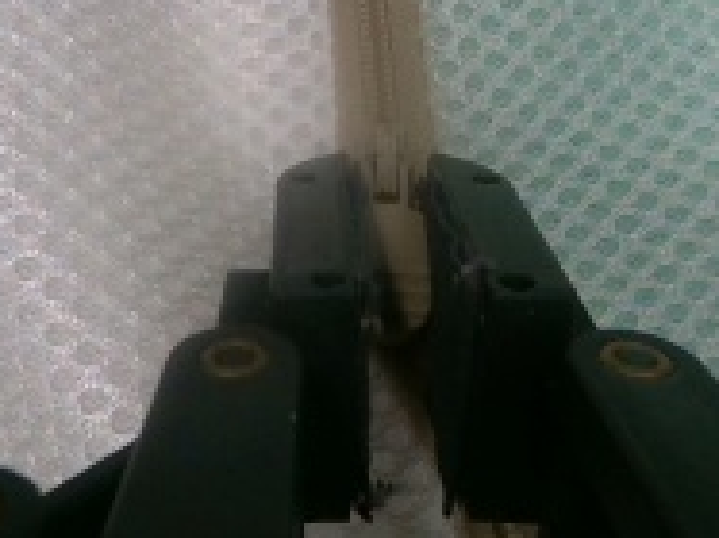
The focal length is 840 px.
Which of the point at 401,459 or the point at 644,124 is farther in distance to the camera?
the point at 644,124

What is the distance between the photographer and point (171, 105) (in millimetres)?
122

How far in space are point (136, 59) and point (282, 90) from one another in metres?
0.03

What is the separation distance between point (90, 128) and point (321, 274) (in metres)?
0.06

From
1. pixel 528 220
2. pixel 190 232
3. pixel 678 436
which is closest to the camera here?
pixel 678 436

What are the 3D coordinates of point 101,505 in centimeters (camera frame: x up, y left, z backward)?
(-1.9, 2.0, -6.7)

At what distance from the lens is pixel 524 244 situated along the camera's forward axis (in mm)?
82

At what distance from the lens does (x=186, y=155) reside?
0.12m

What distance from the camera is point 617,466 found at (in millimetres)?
65

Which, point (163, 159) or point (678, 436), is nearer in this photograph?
point (678, 436)

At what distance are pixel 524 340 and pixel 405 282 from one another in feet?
0.08

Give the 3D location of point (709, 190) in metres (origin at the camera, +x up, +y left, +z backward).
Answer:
(0.012, -0.052, -0.128)

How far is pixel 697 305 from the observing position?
12.7cm

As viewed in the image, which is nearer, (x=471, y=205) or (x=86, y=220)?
(x=471, y=205)

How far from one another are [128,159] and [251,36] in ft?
0.08

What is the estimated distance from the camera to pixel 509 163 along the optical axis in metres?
0.12

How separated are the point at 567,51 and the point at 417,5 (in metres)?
0.03

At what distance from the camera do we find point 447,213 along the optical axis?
0.295 ft

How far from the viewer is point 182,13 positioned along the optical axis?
12.5 centimetres

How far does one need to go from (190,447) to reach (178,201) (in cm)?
6.3

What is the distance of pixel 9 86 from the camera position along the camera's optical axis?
0.384ft

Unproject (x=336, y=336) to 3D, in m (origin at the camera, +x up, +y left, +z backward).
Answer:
(-0.006, 0.002, -0.077)

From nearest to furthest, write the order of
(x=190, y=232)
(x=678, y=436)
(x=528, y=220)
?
1. (x=678, y=436)
2. (x=528, y=220)
3. (x=190, y=232)
